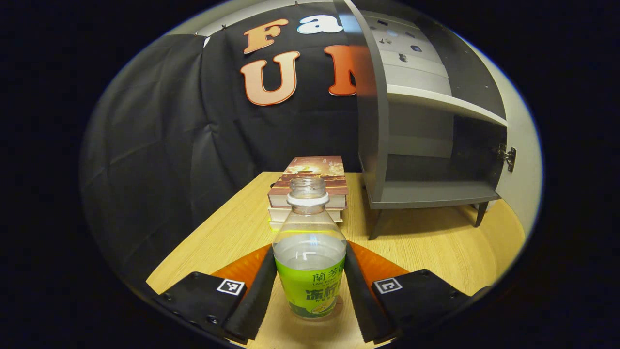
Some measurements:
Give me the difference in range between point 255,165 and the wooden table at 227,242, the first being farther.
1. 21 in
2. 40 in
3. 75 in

1

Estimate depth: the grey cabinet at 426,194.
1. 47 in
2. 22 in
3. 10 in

3

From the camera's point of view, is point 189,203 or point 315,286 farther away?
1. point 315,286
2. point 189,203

2

